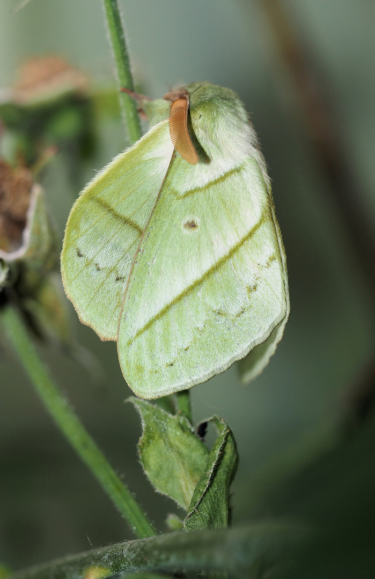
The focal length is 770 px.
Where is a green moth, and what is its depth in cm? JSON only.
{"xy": [182, 247], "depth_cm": 8.8}
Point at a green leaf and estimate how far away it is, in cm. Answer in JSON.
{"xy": [170, 452], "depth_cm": 8.2}
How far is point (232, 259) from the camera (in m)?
0.087
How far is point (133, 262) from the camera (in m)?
0.088
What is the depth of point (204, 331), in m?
0.086
